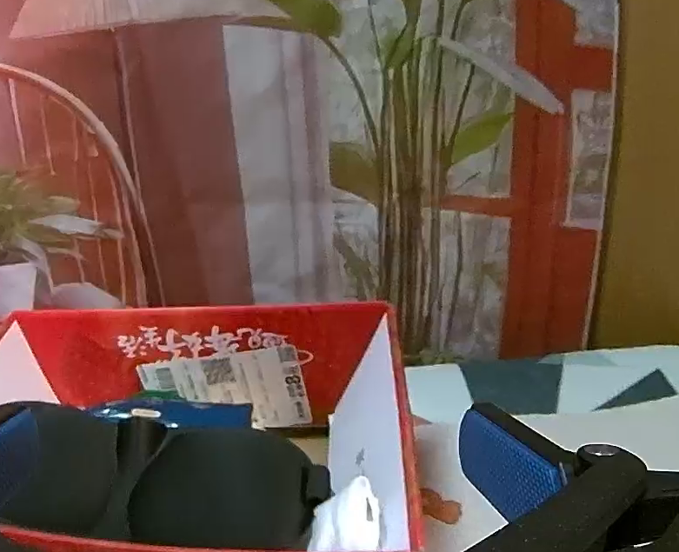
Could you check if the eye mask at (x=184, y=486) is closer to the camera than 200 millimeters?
Nope.
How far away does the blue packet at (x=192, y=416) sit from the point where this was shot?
410 millimeters.
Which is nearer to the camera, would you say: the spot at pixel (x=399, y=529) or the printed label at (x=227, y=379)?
The spot at pixel (x=399, y=529).
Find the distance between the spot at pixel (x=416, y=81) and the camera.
615 millimeters.
